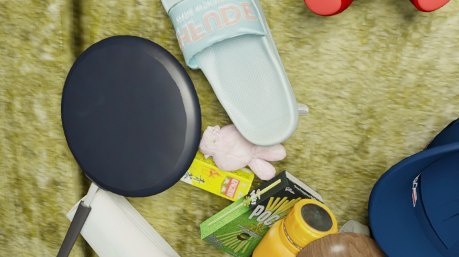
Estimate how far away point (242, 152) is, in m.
0.765
